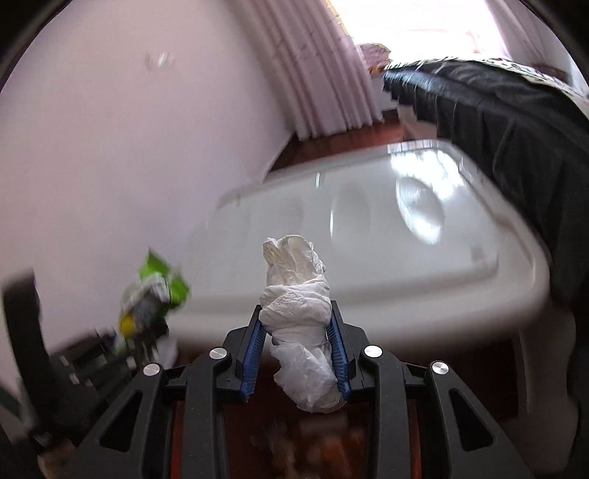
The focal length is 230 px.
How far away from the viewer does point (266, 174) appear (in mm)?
1433

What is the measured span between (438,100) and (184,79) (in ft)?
3.501

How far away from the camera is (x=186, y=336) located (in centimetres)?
29.4

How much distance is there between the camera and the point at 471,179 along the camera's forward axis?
0.287 metres

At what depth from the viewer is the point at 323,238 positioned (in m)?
0.342

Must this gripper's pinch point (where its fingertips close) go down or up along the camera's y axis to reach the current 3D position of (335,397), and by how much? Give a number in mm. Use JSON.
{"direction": "down", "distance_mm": 23}

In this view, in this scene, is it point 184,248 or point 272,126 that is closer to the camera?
point 184,248

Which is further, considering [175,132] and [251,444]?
[175,132]

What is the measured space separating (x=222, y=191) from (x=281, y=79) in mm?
1375

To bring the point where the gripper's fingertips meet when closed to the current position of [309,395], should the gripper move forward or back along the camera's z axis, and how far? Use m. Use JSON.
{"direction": "back", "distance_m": 0.049}

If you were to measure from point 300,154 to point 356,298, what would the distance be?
69.17 inches

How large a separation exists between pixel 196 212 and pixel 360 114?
1672mm

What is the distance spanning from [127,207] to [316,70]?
1.792 m

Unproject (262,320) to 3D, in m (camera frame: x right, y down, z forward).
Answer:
(-0.015, 0.029, 0.099)

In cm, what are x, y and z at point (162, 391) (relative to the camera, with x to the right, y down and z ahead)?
(-4.4, 4.5, 5.5)

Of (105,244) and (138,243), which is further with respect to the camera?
(138,243)

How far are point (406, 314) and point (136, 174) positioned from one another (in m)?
0.815

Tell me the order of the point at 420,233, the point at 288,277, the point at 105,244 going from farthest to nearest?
the point at 105,244
the point at 420,233
the point at 288,277

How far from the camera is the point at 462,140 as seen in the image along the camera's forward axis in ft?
1.205

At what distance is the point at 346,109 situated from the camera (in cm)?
165.3

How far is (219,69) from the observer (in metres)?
0.973

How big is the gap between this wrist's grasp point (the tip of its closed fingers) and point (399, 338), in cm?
11.9

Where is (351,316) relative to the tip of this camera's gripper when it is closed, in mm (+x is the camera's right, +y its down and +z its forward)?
(57, 27, 101)

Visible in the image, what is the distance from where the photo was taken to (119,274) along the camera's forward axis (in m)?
0.517

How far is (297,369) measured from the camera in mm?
84

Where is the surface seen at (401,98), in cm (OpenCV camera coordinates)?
(46.9, -70.5, 74.8)

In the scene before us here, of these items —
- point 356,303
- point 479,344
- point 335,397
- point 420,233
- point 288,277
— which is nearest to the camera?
point 335,397
